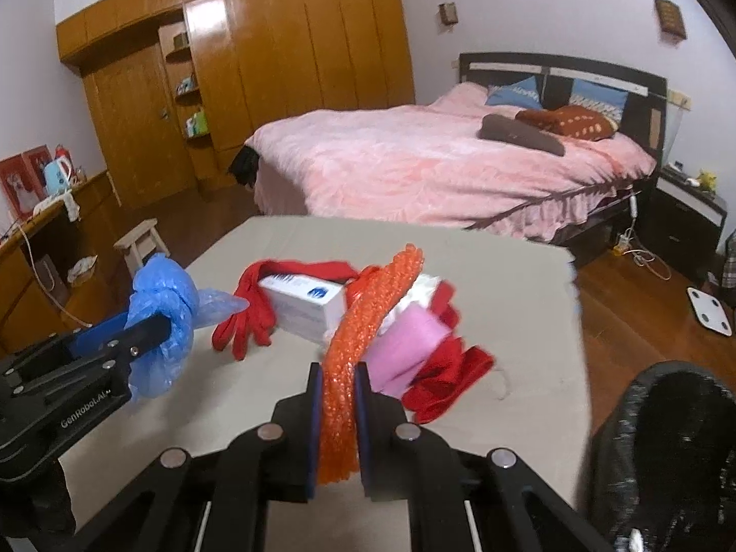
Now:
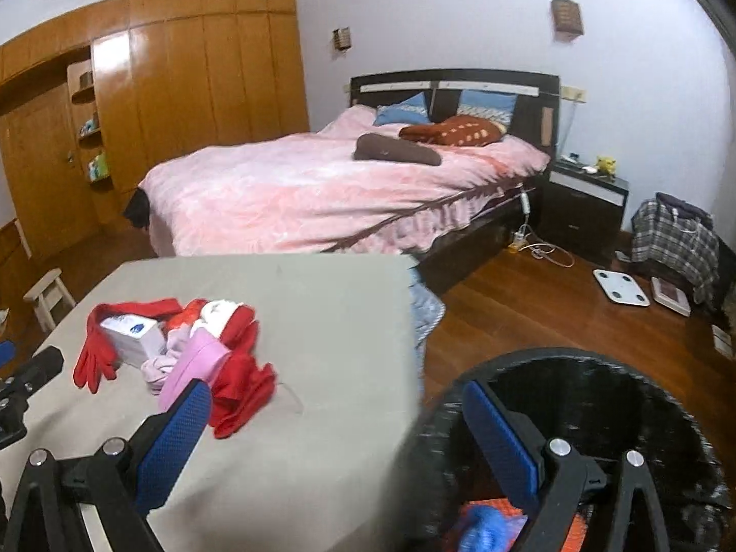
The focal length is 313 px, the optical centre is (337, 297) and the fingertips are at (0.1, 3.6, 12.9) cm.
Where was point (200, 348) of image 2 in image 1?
[417, 325]
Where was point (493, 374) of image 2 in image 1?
[655, 379]
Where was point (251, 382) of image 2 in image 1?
[470, 365]
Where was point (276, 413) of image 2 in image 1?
[477, 399]
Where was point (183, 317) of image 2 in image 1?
[362, 284]
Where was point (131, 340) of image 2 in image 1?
[309, 306]
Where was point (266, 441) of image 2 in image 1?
[476, 428]
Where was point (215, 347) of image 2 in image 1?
[436, 325]
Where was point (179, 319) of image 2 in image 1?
[358, 286]
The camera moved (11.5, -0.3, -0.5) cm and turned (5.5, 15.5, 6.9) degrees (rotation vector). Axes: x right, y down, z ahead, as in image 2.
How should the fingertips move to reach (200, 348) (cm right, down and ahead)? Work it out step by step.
In image 1: (417, 325)
Lens distortion: too large to triangulate
Depth ≈ 24.1 cm
Right of the camera ≈ -11.4 cm
Down from the camera ≈ 4.3 cm
From the fingertips = (right, down, depth) - fingertips = (-11.4, 4.3, 24.1) - (0.1, 3.6, 12.9) = (-11.5, 0.7, 11.2) cm
Between the fingers? no
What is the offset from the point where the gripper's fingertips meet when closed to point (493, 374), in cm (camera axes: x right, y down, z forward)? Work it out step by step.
In image 1: (655, 379)
Lens distortion: too large to triangulate
Depth ≈ 23.6 cm
Right of the camera ≈ 13.3 cm
Down from the camera ≈ 6.6 cm
From the fingertips = (right, down, depth) - fingertips = (13.3, 6.6, 23.6) - (0.1, 3.6, 12.9) = (13.2, 3.0, 10.7) cm
Between the fingers? no
